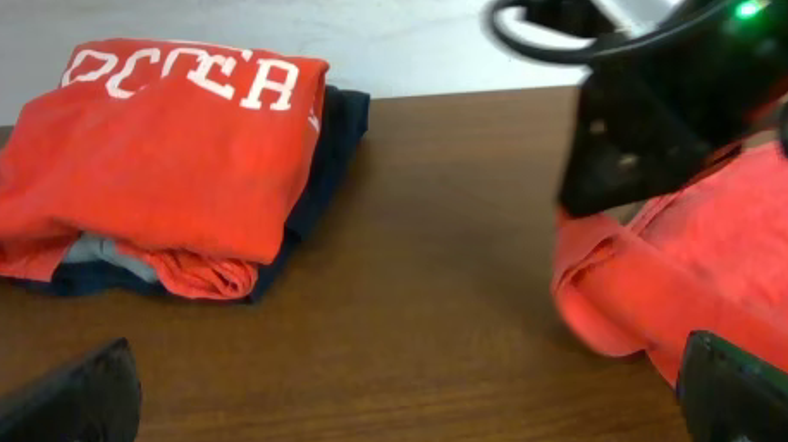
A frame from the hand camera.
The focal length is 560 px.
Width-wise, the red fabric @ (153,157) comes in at 19.7 cm.
